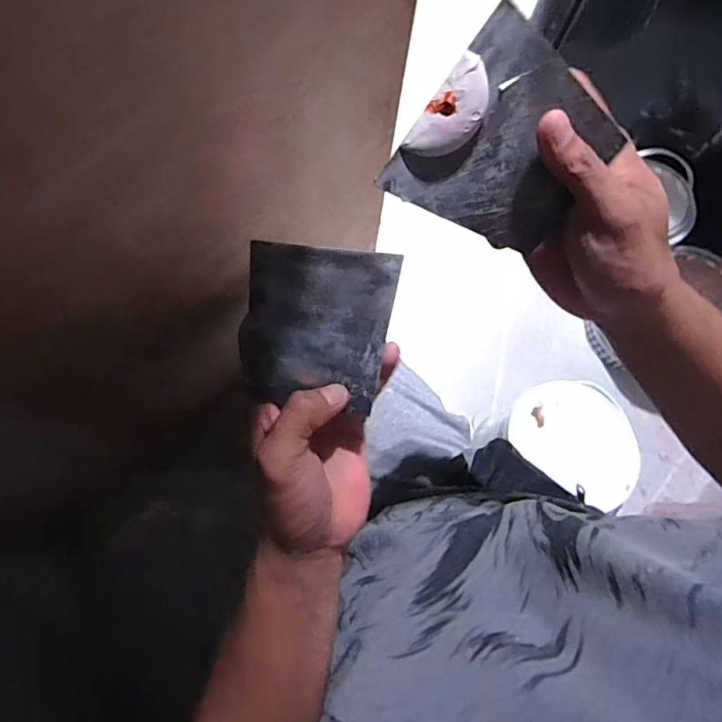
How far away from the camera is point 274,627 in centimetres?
32.8

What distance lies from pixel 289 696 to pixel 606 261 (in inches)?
12.26

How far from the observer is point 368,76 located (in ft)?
1.589

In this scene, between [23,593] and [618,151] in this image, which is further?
[23,593]

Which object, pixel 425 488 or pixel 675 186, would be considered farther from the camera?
pixel 675 186

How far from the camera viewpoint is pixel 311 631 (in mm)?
334

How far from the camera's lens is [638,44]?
0.707 m

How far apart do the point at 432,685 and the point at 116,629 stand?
0.508 meters

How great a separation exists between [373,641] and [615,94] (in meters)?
0.850

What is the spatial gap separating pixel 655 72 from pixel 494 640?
31.88 inches

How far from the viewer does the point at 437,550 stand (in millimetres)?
396

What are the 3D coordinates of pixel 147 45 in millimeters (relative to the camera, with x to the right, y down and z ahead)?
(-132, -195, 267)

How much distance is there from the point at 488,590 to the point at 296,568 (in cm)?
13.7

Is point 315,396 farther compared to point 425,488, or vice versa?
point 425,488

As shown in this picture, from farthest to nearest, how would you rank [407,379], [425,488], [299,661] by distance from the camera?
1. [407,379]
2. [425,488]
3. [299,661]

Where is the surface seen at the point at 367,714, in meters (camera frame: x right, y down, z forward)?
(0.000, 0.196, 0.328)

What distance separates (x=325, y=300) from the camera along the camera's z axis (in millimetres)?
306

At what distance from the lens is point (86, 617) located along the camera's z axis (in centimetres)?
62.9

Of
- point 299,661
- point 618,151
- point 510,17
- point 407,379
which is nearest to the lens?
point 510,17

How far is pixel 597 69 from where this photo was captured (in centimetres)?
76.9

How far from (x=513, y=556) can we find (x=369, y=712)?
13.1 cm

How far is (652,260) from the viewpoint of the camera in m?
0.265

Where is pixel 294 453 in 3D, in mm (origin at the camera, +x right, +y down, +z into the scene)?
(-38, 47, 279)
